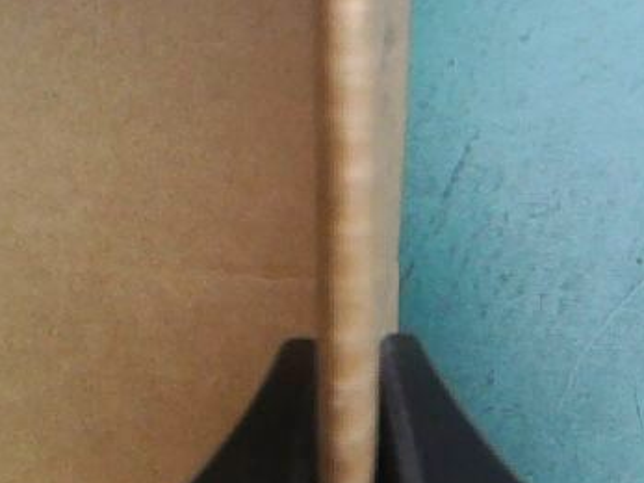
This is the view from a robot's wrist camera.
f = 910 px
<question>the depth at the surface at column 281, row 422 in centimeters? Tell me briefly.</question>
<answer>I'd say 9.7 cm.</answer>
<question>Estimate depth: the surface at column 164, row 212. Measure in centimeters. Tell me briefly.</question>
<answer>Somewhere near 18.6 cm.</answer>
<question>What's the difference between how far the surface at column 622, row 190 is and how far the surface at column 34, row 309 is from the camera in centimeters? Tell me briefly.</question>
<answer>Around 17.4 cm deeper.</answer>
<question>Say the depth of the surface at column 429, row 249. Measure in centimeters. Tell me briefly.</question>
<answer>The camera is 37.6 cm from the surface at column 429, row 249.</answer>
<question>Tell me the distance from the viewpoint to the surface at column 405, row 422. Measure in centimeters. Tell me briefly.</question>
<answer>Its depth is about 9.7 cm.</answer>
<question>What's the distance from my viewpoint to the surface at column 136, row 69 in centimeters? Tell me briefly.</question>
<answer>18.0 cm from the camera.</answer>
